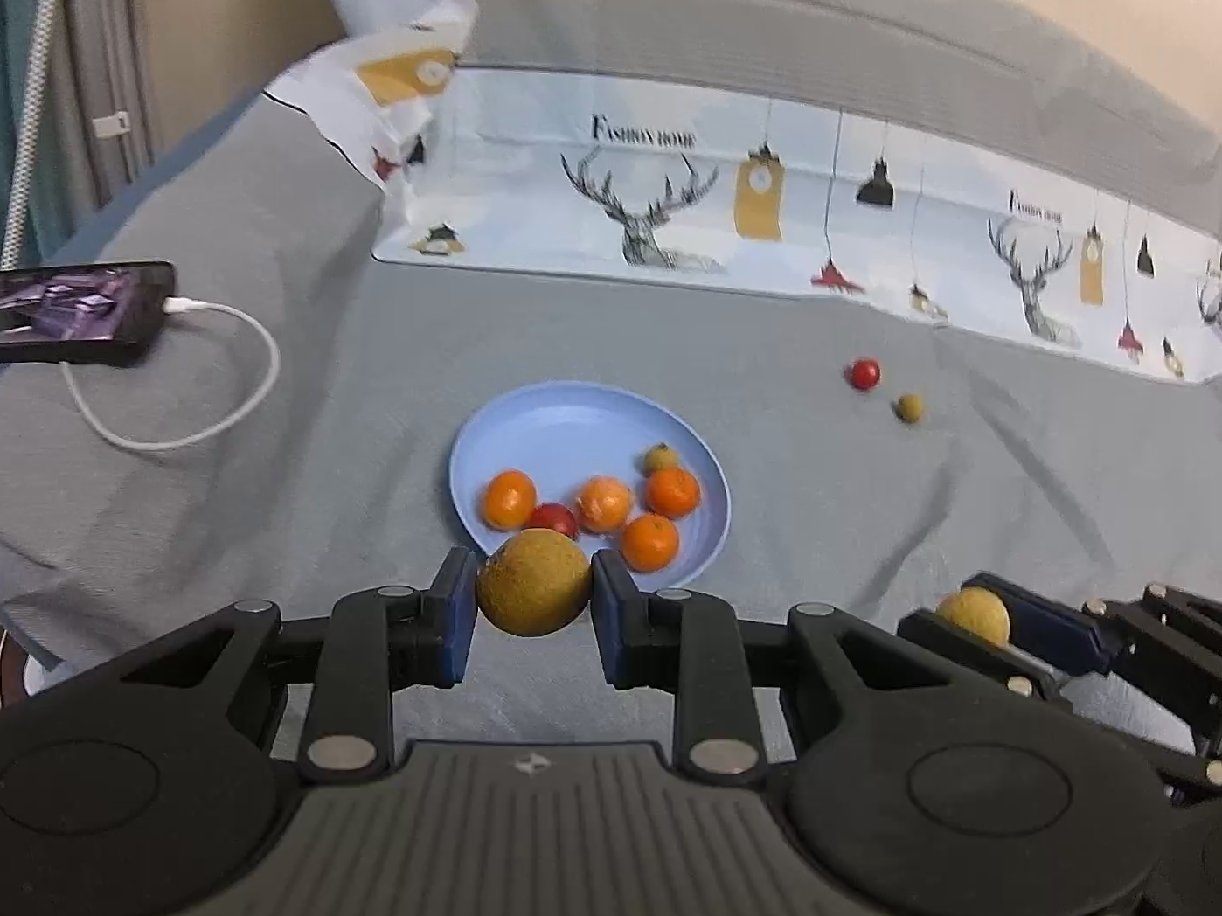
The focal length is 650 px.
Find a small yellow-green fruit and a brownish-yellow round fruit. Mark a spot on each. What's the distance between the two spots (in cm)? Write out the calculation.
Small yellow-green fruit: at (971, 609), depth ≈ 15.0 cm
Brownish-yellow round fruit: at (534, 586), depth ≈ 12.9 cm
Offset across the image ≈ 12.7 cm
Depth offset = 15.0 − 12.9 = 2.1 cm
Straight-line distance = √(offset across the image² + depth offset²) = √(12.7² + 2.1²) = 12.9 cm
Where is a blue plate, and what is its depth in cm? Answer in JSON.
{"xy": [553, 432], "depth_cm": 49.2}
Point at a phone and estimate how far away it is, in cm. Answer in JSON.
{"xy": [63, 313], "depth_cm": 27.9}
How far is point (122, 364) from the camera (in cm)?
28.3
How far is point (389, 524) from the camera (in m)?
0.417
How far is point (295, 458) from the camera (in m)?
0.434
